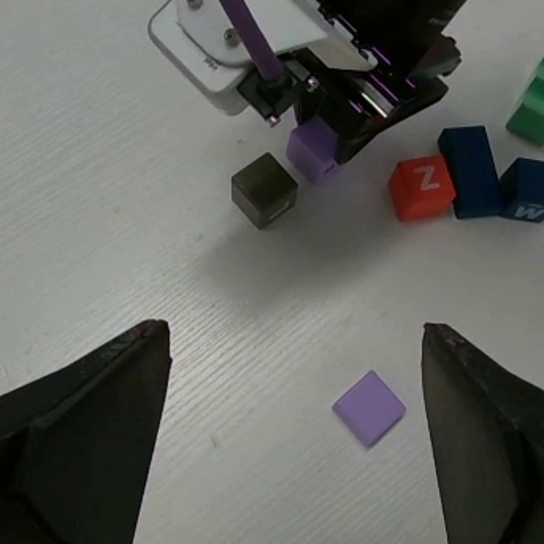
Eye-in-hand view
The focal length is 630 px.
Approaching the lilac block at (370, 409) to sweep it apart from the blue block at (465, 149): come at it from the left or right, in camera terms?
Right.

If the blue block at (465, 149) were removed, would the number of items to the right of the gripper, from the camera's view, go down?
Yes.

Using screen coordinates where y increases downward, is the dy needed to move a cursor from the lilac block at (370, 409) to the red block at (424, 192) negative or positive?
Negative.

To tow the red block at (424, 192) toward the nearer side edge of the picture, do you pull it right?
Yes.

